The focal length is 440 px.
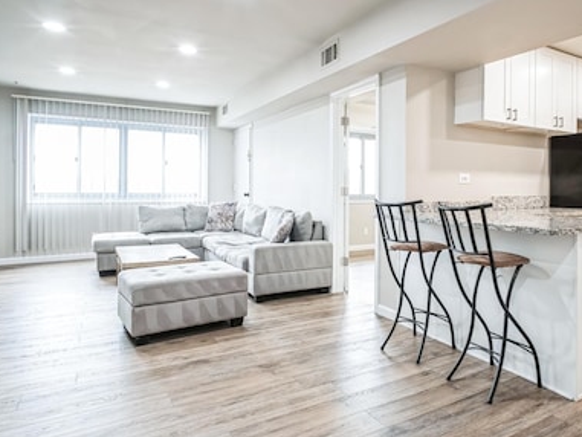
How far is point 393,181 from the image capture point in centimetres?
366

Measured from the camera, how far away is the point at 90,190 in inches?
284

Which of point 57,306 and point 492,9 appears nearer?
point 492,9

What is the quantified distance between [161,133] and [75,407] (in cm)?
567

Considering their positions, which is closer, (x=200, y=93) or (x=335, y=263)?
(x=335, y=263)

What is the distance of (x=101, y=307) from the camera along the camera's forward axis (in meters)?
4.51

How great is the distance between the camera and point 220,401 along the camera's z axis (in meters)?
2.53

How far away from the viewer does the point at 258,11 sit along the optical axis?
11.0 feet

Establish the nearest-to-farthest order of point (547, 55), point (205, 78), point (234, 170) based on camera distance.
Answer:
1. point (547, 55)
2. point (205, 78)
3. point (234, 170)

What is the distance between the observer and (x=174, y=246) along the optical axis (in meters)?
5.32

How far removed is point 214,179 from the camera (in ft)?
26.6

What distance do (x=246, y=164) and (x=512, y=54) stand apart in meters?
4.98

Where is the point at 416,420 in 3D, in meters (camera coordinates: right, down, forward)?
(0.62, 0.97, 2.17)

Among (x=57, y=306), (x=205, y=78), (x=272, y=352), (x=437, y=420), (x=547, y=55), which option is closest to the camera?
(x=437, y=420)

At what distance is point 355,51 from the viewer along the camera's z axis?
349 centimetres

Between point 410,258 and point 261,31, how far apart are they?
91.4 inches

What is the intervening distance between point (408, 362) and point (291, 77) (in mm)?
3218

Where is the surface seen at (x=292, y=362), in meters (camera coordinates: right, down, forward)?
(0.03, 0.92, 2.98)

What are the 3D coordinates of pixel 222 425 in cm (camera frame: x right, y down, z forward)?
(-30, 97, 228)

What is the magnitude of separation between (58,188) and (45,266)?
3.77 feet

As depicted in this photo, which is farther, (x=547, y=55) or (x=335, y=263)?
(x=335, y=263)

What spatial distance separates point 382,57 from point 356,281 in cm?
288

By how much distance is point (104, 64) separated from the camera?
5261 millimetres
